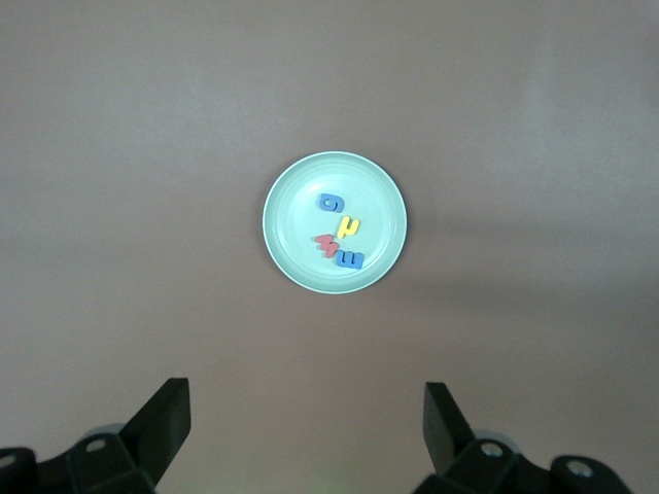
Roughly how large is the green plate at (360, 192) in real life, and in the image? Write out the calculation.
Actual size ≈ 19.9 cm
Edge pixels: (263, 222), (406, 222)
Size in pixels = 406 − 263 = 143 px
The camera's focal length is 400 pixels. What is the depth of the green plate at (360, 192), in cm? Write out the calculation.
Depth = focal length × actual size ÷ size in pixels = 400 × 19.9 ÷ 143 = 55.7 cm
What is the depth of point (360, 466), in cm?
65.9
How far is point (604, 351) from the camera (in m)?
0.613
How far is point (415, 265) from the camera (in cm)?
58.9
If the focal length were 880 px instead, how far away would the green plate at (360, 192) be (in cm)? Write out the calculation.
Depth = focal length × actual size ÷ size in pixels = 880 × 19.9 ÷ 143 = 122.5 cm
